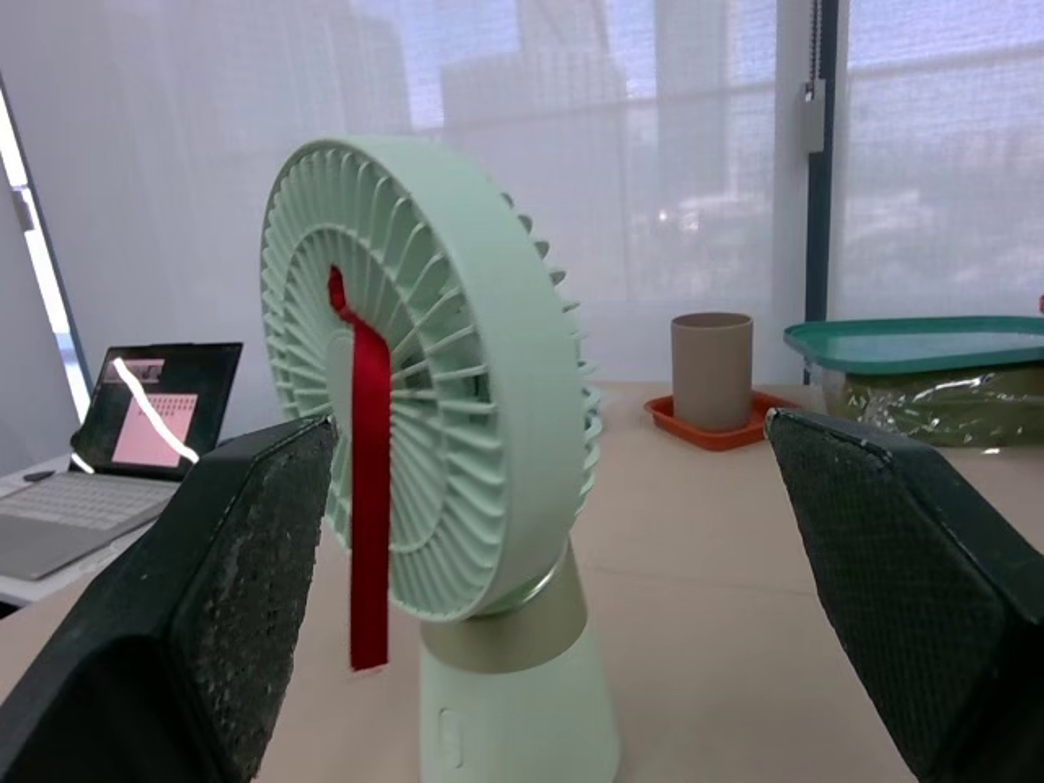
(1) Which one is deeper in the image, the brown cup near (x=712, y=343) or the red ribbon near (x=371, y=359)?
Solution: brown cup
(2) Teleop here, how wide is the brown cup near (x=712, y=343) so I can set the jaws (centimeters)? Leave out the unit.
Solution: 6.7
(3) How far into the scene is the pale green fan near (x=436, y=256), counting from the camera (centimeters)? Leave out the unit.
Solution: 13.9
